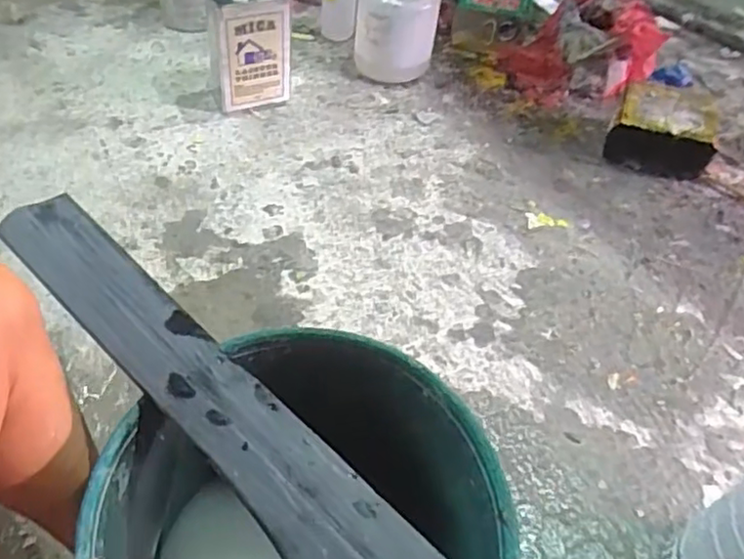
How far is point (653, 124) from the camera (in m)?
1.164
